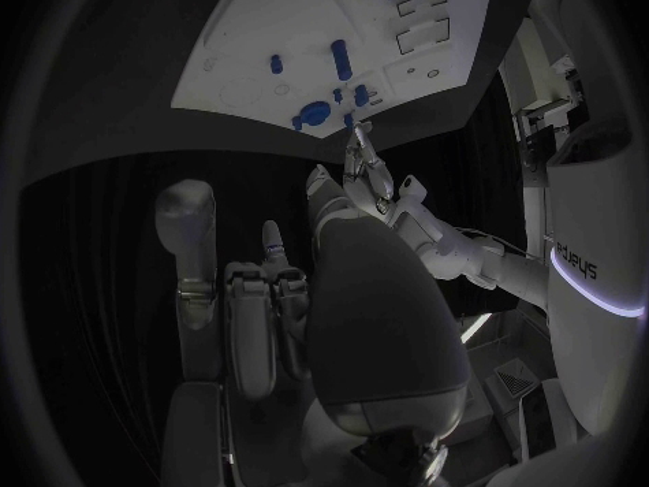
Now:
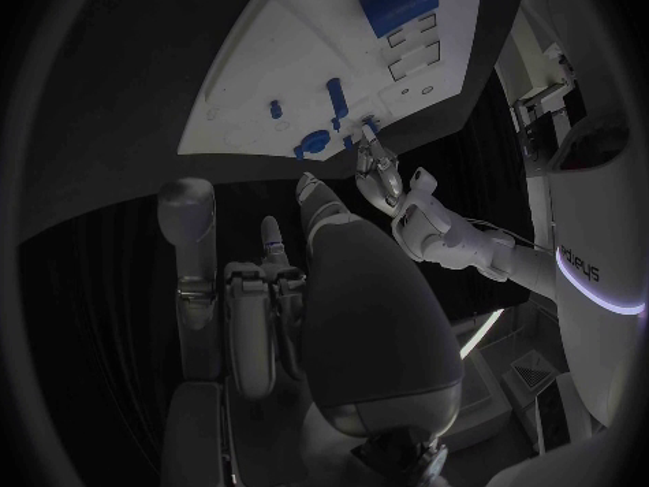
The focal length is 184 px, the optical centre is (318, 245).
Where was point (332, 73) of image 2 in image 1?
[338, 34]
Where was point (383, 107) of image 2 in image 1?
[387, 85]
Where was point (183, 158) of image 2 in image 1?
[176, 112]
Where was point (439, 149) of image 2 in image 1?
[438, 148]
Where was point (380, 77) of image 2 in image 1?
[387, 48]
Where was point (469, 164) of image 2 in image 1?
[467, 167]
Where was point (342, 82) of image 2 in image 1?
[347, 46]
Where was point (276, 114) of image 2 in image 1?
[276, 69]
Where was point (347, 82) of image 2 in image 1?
[353, 47]
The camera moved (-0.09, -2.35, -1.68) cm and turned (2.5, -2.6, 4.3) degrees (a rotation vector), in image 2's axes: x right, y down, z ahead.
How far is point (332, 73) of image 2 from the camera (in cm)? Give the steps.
Match in image 1: (338, 34)
Lens distortion: too large to triangulate
Depth by eye ≈ 17.5 cm
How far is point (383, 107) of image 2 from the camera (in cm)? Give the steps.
Match in image 1: (387, 85)
Lens distortion: too large to triangulate
Depth by eye ≈ 29.4 cm
